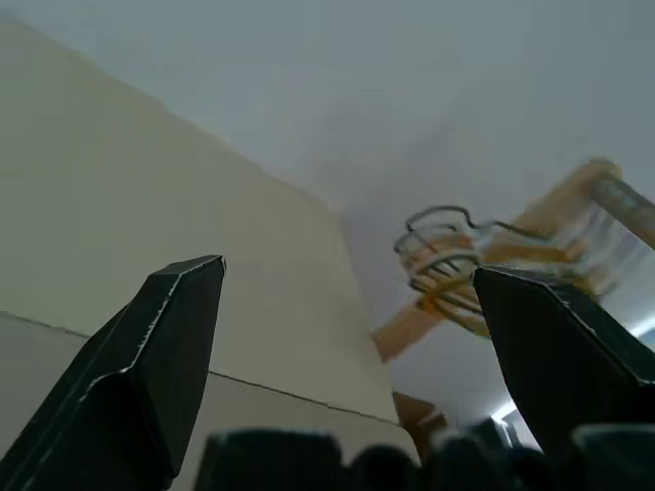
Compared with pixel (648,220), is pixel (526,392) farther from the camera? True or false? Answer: False
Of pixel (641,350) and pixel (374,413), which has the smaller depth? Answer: Pixel (641,350)
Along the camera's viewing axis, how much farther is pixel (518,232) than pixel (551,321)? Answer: 14.4 inches
